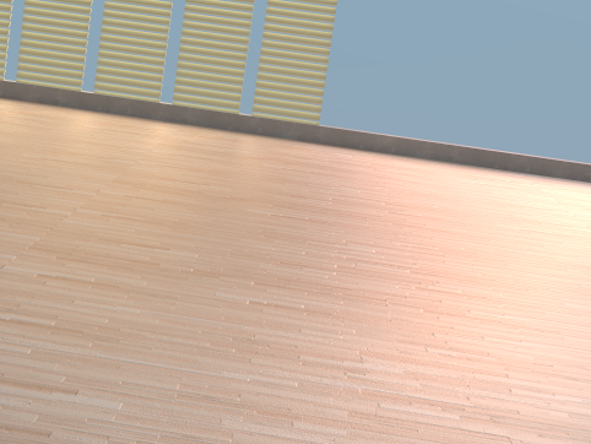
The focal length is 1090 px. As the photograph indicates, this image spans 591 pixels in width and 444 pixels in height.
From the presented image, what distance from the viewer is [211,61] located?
849 cm

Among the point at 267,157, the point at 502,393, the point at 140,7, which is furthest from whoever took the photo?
the point at 140,7

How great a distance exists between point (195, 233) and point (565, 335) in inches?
62.1

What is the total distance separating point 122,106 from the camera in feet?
28.0

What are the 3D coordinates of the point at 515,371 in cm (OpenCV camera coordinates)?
(66, 45, 338)

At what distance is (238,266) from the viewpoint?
4143mm

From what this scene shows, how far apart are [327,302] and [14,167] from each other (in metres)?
2.37

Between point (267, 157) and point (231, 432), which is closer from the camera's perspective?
point (231, 432)

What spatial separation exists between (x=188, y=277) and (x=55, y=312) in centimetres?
72

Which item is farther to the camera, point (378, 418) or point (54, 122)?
point (54, 122)

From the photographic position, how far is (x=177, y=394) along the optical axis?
8.95 ft

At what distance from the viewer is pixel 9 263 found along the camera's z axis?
369 cm

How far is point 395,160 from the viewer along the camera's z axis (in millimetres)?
8219

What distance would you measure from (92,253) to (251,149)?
3.72 metres

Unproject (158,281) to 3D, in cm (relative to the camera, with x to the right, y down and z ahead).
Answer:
(-47, 21, 376)

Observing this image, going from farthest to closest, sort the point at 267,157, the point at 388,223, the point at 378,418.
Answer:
the point at 267,157, the point at 388,223, the point at 378,418

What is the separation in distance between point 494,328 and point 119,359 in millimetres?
1481

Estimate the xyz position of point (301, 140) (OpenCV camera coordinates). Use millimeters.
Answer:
(42, -644, 8570)

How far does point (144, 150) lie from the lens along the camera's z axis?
6.81 meters

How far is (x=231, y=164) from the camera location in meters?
6.73

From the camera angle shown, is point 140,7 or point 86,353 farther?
point 140,7

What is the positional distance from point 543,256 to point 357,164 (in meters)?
2.53

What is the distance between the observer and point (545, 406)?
309cm
